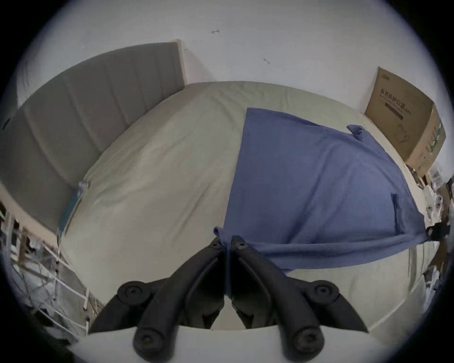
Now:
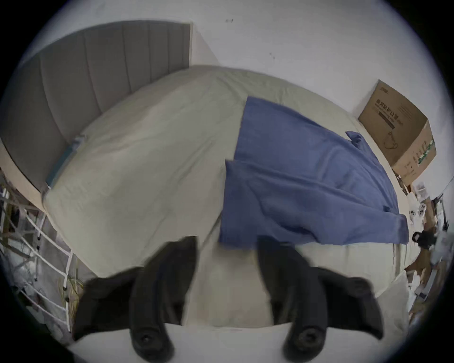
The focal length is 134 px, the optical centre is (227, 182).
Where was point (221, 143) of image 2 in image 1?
[215, 190]
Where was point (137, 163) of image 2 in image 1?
[135, 219]
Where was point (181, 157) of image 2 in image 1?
[174, 212]
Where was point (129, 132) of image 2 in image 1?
[126, 181]
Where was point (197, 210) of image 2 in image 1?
hidden
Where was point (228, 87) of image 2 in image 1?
[223, 107]
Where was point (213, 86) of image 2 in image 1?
[207, 109]
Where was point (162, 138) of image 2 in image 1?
[155, 189]
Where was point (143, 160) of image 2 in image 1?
[140, 216]
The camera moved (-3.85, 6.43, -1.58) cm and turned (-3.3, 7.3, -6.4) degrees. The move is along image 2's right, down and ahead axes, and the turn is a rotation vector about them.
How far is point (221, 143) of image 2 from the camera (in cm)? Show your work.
In image 1: (215, 190)
Lens distortion: small
Without the rotation = (215, 190) rotated by (3.3, -7.3, 6.4) degrees = (197, 180)
Shift in y = 180 - 143 = 37 px
Pixels from centre = 180 - 182 = -2 px
Depth = (focal length * move down - pixels from centre * move ahead) / shift = (134 * 6.43 - (-2) * (-1.58)) / 37 = (861.62 - 3.16) / 37 = 858.46 / 37 = 23.2 cm
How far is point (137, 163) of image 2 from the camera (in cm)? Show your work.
In image 1: (135, 219)
Lens distortion: too large to triangulate
Estimated depth ~ 18.5 cm
